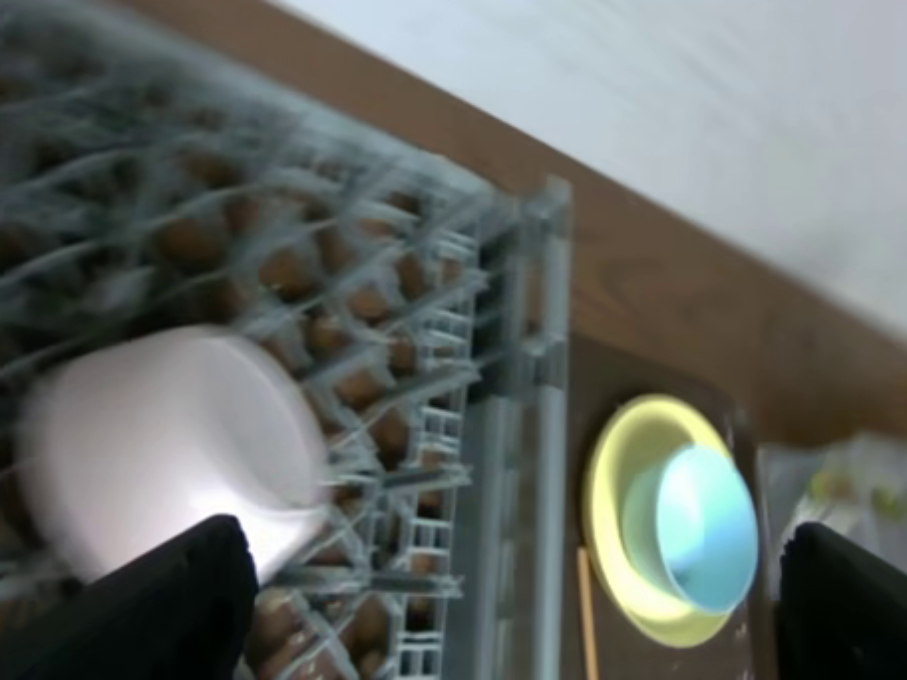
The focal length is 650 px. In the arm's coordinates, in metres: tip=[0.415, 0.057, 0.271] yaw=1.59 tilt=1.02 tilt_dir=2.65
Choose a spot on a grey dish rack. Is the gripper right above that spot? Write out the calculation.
Grey dish rack: at (126, 193)
Spot straight below the gripper: (141, 567)
Error right in the image ≈ -0.045 m
Error up in the image ≈ 0.180 m
Image right, in the arm's axes = (cos(yaw), sin(yaw)) = (cos(1.59), sin(1.59)) = (-0.019, 1.000)
Image up, in the arm's axes = (-sin(yaw), cos(yaw)) = (-1.000, -0.019)
Move = error right × image right + error up × image up = -0.045 × (-0.019, 1.000) + 0.180 × (-1.000, -0.019) = (-0.179, -0.048) m
New position = tip + move = (0.415, 0.057) + (-0.179, -0.048) = (0.236, 0.009) m
Distance to move = √((-0.179)² + (-0.048)²) = 0.185 m
Lined up (within 0.02 m)? 0.185 ≥ 0.02, so no
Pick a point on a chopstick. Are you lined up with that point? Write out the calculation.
Chopstick: at (585, 577)
Spot straight below the gripper: (141, 567)
Error right in the image ≈ 0.283 m
Error up in the image ≈ 0.000 m
Image right, in the arm's axes = (cos(yaw), sin(yaw)) = (cos(1.59), sin(1.59)) = (-0.019, 1.000)
Image up, in the arm's axes = (-sin(yaw), cos(yaw)) = (-1.000, -0.019)
Move = error right × image right + error up × image up = 0.283 × (-0.019, 1.000) + 0.000 × (-1.000, -0.019) = (-0.005, 0.283) m
New position = tip + move = (0.415, 0.057) + (-0.005, 0.283) = (0.410, 0.340) m
Distance to move = √((-0.005)² + 0.283²) = 0.283 m
Lined up (within 0.02 m)? 0.283 ≥ 0.02, so no
